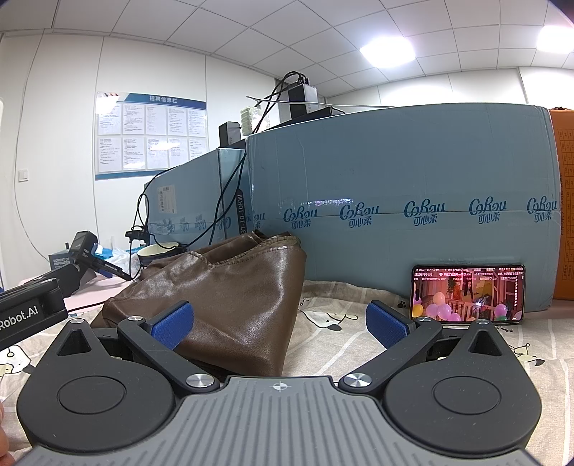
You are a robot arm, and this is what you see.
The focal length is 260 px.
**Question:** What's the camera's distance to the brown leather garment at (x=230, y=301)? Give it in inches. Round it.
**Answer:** 10

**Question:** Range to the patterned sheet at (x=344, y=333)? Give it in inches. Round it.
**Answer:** 11

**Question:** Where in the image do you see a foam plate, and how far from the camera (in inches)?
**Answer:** not visible

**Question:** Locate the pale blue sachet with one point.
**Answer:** no pale blue sachet visible

